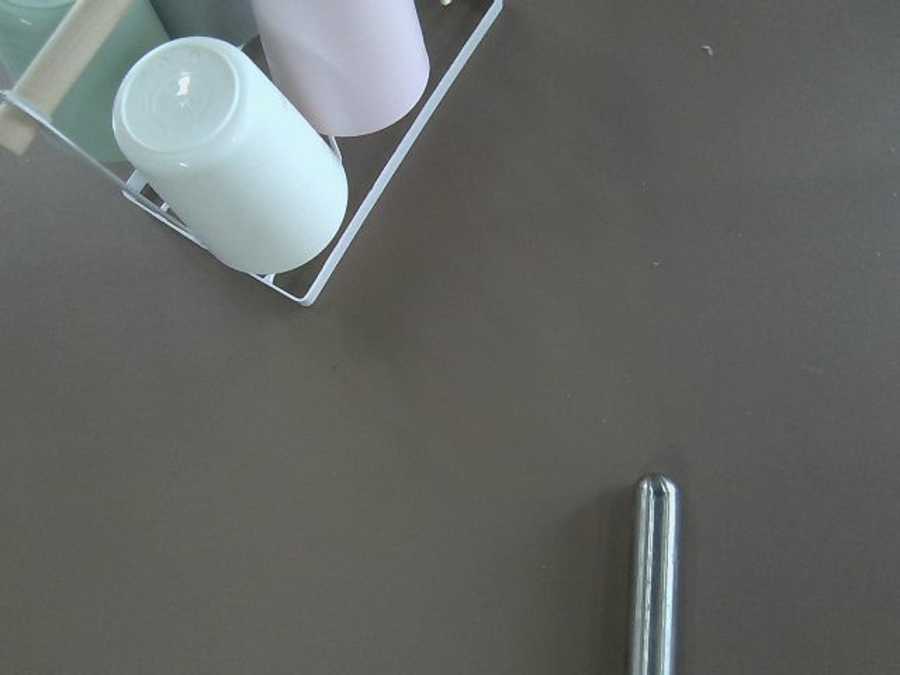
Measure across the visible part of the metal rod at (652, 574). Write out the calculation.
Actual size ≈ 2.2 cm
Edges: (633, 574), (677, 576)
Apparent size = sqrt((677 - 633)^2 + (576 - 574)^2) = 44 px
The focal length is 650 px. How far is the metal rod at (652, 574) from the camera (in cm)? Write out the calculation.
Distance = focal length * actual size / apparent size = 650 * 2.2 / 44 = 32.5 cm
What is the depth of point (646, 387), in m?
0.368
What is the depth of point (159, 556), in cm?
36.7
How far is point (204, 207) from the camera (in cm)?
24.9
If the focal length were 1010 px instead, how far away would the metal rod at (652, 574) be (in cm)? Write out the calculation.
Distance = focal length * actual size / apparent size = 1010 * 2.2 / 44 = 50.5 cm
